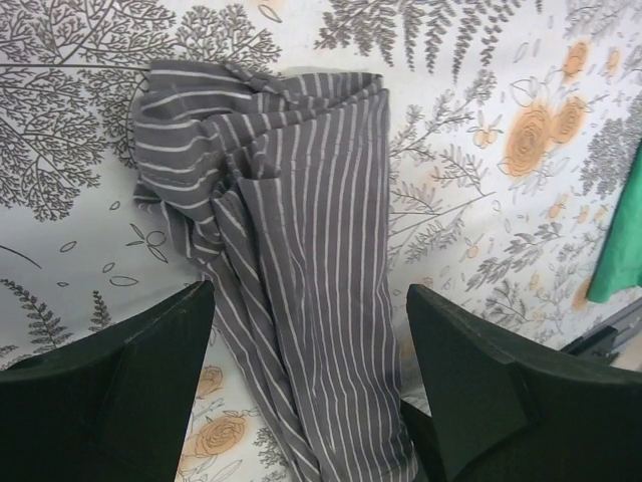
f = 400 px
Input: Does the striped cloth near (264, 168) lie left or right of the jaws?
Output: left
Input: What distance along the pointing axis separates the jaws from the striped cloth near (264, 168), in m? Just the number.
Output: 0.032
